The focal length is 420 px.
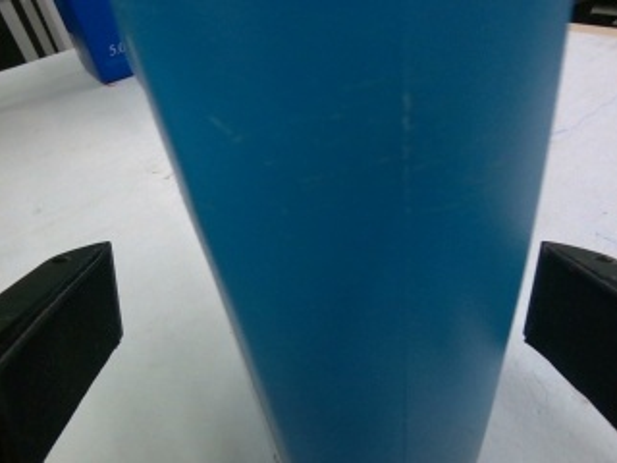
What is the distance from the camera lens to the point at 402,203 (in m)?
0.036

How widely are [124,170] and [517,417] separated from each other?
26.7 centimetres

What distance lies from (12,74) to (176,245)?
19.44 inches

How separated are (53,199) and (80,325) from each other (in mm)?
238

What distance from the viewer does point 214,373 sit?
0.516 ft

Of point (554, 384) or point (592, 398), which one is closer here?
point (592, 398)

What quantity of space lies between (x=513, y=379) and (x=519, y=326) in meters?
0.023

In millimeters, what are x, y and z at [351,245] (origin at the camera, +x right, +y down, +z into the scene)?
(4, 1, 38)

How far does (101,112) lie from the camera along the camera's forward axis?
1.233ft

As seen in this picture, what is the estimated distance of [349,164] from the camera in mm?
34

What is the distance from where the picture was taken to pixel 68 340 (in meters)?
0.069

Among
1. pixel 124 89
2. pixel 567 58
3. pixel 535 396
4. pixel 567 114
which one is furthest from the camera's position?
pixel 124 89

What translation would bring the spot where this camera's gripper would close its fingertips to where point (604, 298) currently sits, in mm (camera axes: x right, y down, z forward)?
(50, 3, -37)

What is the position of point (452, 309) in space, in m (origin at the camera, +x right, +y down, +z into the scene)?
(0.016, 0.009, 0.047)

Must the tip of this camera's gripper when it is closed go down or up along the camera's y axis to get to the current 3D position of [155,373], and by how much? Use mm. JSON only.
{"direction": "down", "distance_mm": 47}

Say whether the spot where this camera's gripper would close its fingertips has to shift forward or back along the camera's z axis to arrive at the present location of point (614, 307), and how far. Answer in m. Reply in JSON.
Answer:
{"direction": "back", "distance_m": 0.038}

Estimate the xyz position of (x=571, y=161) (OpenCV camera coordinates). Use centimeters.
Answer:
(14.4, -3.9, 23.8)

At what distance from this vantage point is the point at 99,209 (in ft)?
0.830

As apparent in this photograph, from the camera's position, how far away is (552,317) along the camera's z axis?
0.089 m

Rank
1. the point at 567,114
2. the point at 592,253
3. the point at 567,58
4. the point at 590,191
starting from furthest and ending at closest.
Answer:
the point at 567,58, the point at 567,114, the point at 590,191, the point at 592,253

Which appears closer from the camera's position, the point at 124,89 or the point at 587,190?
the point at 587,190

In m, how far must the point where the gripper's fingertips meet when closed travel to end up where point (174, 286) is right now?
0.107

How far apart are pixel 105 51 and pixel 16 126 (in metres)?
0.117

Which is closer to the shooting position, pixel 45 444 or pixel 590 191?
pixel 45 444

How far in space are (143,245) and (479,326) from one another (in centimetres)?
20.2

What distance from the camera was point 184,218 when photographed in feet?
0.774

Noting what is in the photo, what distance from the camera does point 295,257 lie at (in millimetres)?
39
